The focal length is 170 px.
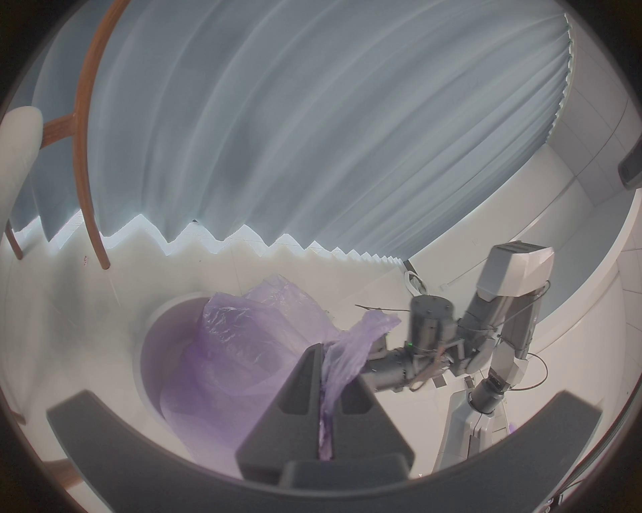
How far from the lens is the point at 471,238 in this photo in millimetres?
1717

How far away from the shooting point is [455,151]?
2.101 ft

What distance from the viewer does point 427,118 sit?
46.5cm

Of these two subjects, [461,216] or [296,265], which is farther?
[461,216]

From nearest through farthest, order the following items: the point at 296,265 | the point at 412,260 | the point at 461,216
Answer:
1. the point at 296,265
2. the point at 461,216
3. the point at 412,260

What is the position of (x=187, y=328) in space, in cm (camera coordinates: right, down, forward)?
(-26.9, 14.3, 28.1)

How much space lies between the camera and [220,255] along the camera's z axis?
1.853 ft

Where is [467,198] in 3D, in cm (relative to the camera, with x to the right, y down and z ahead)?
(136.5, -55.2, 125.8)

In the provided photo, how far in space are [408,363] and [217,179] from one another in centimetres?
60.9

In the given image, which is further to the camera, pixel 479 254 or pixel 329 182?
pixel 479 254

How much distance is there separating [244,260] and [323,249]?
53.6 cm

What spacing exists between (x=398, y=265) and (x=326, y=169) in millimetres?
1850

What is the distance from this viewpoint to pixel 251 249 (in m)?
0.684

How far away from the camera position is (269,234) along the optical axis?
68.6cm

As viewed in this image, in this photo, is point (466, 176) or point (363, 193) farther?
point (466, 176)

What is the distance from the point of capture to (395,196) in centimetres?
78.4

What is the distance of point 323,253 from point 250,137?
0.754 m

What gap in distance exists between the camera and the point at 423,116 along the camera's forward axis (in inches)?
18.31

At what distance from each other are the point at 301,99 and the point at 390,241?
4.230 ft

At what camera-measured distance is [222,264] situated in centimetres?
55.3

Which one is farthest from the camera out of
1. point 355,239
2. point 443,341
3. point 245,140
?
point 355,239

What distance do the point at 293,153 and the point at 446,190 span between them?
106.1cm

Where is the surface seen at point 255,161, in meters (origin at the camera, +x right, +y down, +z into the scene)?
(-0.162, -0.239, 0.382)
